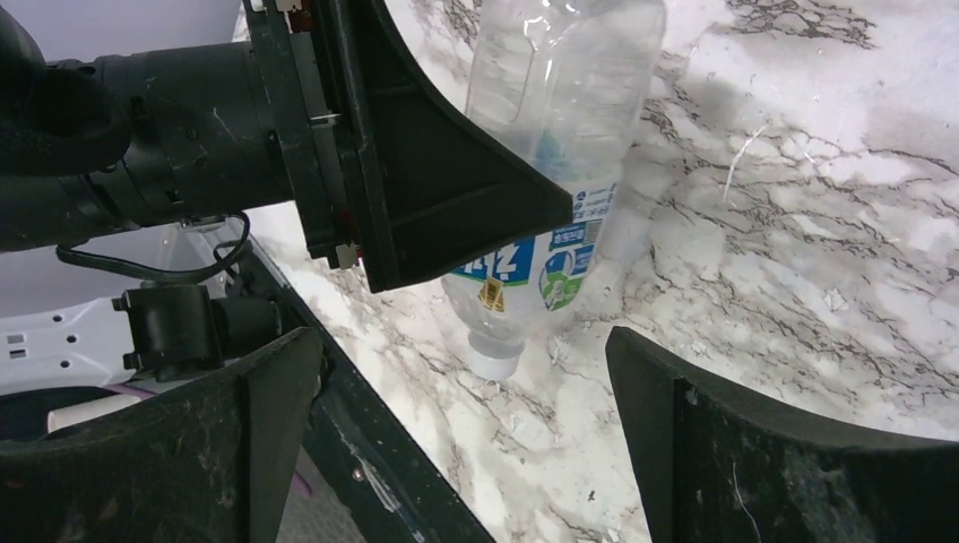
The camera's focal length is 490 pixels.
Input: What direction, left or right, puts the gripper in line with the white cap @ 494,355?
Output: right
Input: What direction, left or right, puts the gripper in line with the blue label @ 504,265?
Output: right
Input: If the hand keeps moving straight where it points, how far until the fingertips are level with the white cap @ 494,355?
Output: approx. 0.054 m
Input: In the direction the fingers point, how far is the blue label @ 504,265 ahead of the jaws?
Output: approx. 0.058 m
